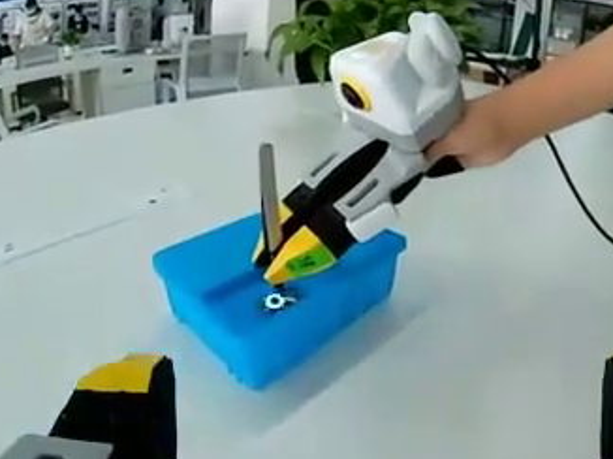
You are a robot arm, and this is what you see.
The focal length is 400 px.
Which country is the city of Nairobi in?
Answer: Nairobi is in Kenya.
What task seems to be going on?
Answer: Someone seems to be using a hand-held gripper to pick up or place a thin grey object at a blue bin.
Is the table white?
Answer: Yes, the table is white.
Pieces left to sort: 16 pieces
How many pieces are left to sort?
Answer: There are 16 pieces left to sort.
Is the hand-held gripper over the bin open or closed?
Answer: Nearly closed
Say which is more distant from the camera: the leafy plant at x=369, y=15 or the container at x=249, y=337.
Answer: leafy plant
